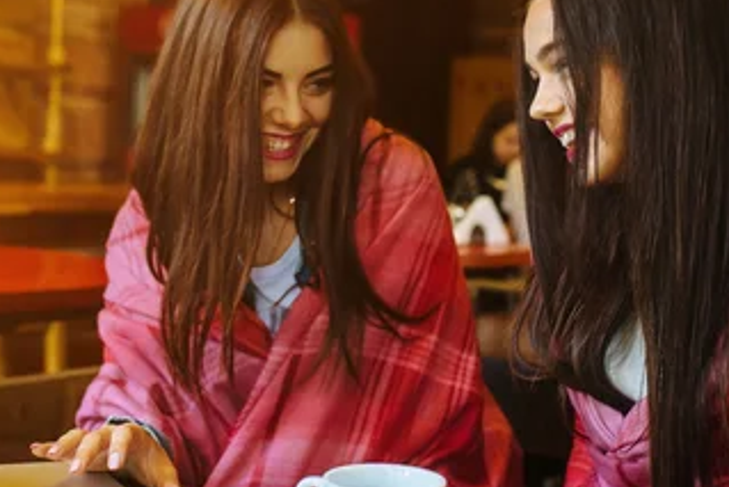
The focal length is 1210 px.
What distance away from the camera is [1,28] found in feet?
19.4

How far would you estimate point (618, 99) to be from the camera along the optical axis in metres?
1.26

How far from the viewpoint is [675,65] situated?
1.23 metres

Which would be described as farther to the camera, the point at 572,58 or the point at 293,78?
the point at 293,78

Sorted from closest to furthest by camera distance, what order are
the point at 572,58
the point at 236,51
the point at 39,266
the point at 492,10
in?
the point at 572,58
the point at 236,51
the point at 39,266
the point at 492,10

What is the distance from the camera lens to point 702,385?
1247 mm

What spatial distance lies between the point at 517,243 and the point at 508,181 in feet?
1.89

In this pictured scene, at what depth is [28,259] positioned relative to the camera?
3.53 metres

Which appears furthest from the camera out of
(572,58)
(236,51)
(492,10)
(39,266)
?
(492,10)

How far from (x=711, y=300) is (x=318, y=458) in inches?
29.3

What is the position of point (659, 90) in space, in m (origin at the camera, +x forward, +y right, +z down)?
(1.23, 0.30, -0.16)

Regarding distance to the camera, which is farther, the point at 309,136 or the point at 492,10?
the point at 492,10

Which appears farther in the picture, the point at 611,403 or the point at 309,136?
the point at 309,136

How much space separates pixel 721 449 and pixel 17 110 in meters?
5.34

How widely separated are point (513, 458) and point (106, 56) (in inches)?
198

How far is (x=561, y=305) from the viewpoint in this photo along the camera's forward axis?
1.43 metres

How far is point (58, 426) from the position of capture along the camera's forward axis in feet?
7.07

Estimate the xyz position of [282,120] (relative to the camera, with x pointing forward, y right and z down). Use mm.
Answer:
(1717, -118, -176)

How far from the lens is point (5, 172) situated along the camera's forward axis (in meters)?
6.04

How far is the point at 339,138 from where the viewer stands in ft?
6.01

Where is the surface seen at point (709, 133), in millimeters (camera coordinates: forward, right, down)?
(1233, 351, -112)

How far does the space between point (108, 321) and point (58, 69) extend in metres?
4.42

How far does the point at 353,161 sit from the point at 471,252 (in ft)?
7.63
